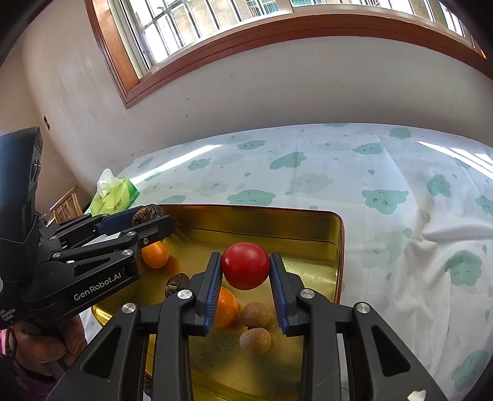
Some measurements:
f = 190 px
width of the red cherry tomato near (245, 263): 0.03 m
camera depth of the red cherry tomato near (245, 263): 0.10 m
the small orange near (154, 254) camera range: 0.21 m
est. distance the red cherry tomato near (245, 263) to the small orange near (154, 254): 0.16 m
